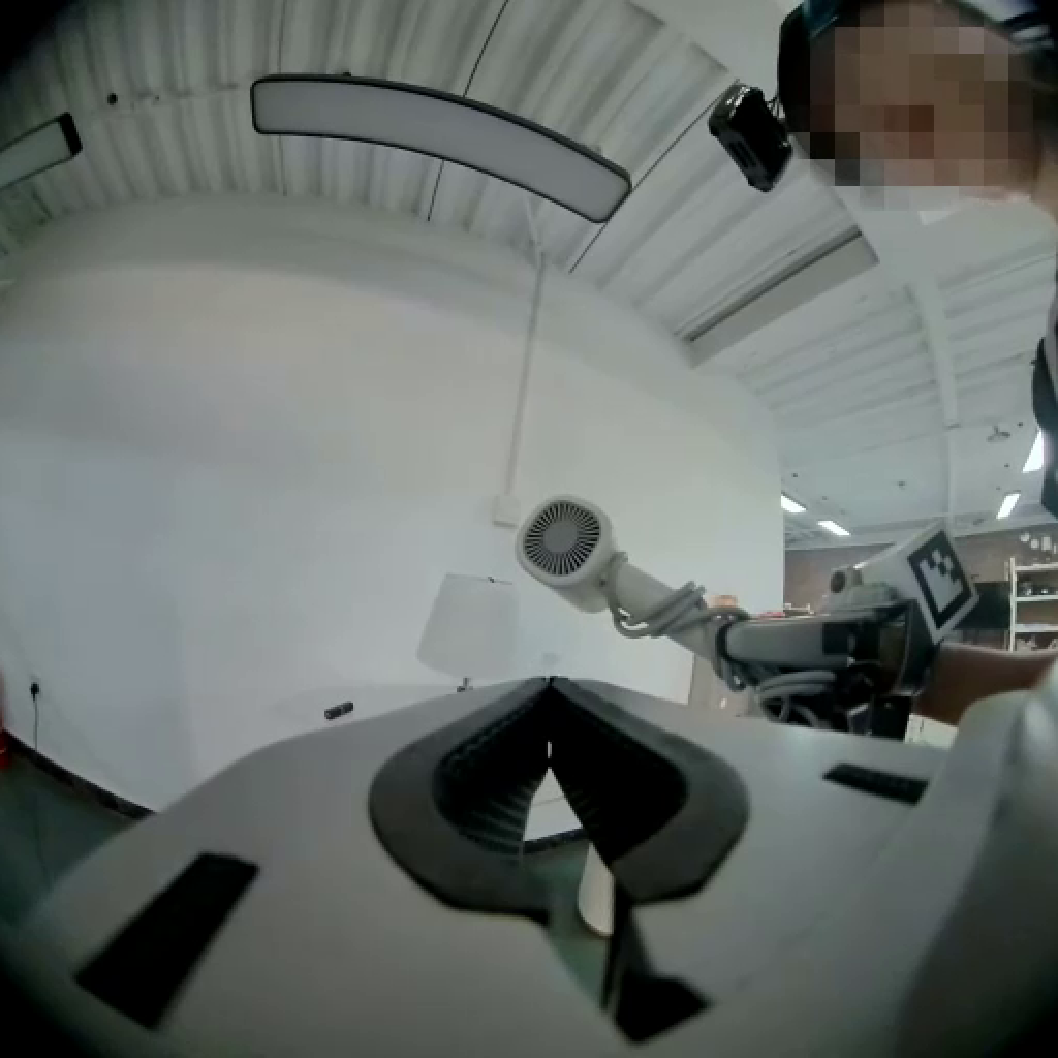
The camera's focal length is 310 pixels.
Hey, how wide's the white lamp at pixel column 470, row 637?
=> 16.5 cm
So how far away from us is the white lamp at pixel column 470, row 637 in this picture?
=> 52.2 cm
